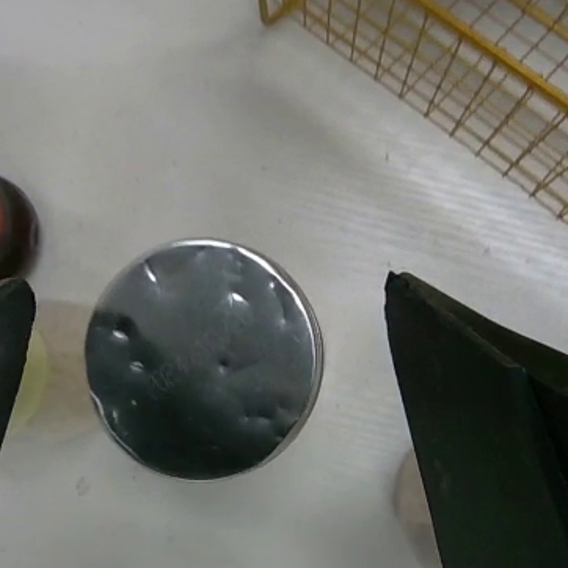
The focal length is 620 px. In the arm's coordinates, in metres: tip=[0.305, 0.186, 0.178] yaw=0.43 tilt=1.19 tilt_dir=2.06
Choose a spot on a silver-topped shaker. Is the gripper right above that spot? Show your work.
Silver-topped shaker: pixel (203, 360)
Where the gripper would land: (216, 296)
Offset right in the picture ≈ -0.004 m
Offset up in the picture ≈ -0.016 m
Picture right, in the arm's axes = (cos(yaw), sin(yaw)) = (cos(0.43), sin(0.43)) = (0.909, 0.417)
Picture up, in the arm's axes = (-sin(yaw), cos(yaw)) = (-0.417, 0.909)
Move = offset right × picture right + offset up × picture up = -0.004 × (0.909, 0.417) + (-0.016) × (-0.417, 0.909) = (0.003, -0.016) m
Target = tip + move = (0.305, 0.186) + (0.003, -0.016) = (0.308, 0.170) m
Length of the move = √(0.003² + (-0.016)²) = 0.016 m
Lined up (within 0.02 m)? 0.016 < 0.02, so yes
